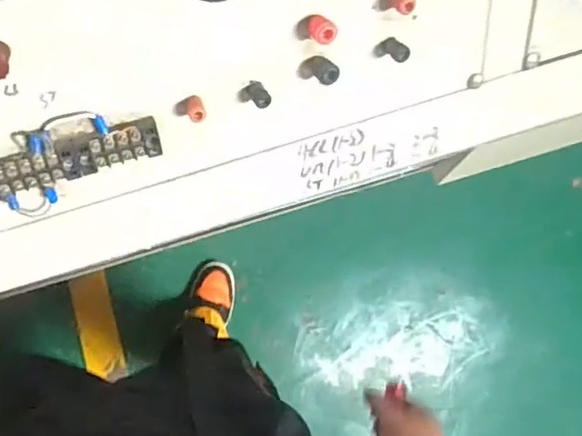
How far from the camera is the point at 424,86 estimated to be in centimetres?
44.2

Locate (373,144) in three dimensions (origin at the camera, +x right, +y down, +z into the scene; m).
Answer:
(0.059, -0.056, 0.456)

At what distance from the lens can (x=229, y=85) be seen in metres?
0.386

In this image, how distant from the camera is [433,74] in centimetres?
43.8

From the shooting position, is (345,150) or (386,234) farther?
(386,234)

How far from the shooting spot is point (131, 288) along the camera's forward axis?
4.392 ft

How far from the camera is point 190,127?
38.8cm

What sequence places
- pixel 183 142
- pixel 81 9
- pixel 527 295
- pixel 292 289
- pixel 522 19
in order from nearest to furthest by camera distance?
1. pixel 81 9
2. pixel 183 142
3. pixel 522 19
4. pixel 292 289
5. pixel 527 295

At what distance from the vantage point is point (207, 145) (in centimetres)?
40.0

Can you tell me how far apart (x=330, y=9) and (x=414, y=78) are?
0.088 metres

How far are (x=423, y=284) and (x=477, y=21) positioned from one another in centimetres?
111.1

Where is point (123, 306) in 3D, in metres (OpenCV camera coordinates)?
(-0.389, 0.205, 1.341)

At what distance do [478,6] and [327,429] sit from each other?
118.2cm

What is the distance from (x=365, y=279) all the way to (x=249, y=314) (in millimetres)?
285

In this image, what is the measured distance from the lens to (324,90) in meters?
0.414

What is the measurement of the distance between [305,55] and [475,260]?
3.862 ft

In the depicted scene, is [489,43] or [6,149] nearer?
[6,149]

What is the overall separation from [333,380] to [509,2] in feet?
3.748

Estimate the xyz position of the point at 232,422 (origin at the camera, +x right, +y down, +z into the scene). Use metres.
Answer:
(-0.051, 0.174, 0.511)

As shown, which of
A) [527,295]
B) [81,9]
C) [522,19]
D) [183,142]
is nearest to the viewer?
[81,9]

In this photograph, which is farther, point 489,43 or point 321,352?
point 321,352

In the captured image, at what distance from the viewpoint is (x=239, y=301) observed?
1409mm

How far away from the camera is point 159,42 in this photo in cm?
35.2
